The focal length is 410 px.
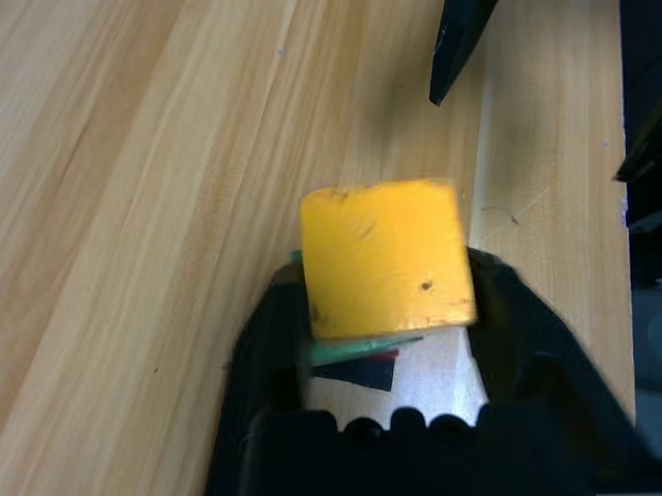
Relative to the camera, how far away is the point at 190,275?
0.756 feet

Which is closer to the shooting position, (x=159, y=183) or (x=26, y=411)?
(x=26, y=411)

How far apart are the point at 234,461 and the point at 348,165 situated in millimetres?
208

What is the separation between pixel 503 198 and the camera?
0.806 feet

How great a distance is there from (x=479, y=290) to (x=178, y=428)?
0.172 m

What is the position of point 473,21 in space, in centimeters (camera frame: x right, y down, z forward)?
(5.7, -9.2, 16.3)

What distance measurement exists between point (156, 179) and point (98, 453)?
15.3 centimetres

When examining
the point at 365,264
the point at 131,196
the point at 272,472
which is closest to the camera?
the point at 272,472

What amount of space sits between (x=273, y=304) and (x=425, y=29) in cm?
26.5

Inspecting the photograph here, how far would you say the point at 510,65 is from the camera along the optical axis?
27.6cm

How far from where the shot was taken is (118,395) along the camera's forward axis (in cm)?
20.9

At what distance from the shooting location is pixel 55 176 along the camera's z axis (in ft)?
0.820

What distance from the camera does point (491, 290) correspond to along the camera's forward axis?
0.098 m

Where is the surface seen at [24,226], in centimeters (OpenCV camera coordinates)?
(-18.0, -1.4, 23.9)

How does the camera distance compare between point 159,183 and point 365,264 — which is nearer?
point 365,264

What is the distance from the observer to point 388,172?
25.2 centimetres

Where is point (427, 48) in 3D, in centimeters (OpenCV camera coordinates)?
(6.8, -14.1, 28.2)

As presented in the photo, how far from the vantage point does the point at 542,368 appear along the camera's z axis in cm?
8.0

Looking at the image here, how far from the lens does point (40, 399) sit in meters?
0.208

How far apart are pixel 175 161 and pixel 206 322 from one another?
104mm

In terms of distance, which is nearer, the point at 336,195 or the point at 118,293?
the point at 336,195

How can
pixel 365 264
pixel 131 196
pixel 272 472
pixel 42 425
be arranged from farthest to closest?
pixel 131 196
pixel 42 425
pixel 365 264
pixel 272 472

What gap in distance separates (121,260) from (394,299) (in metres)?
0.187
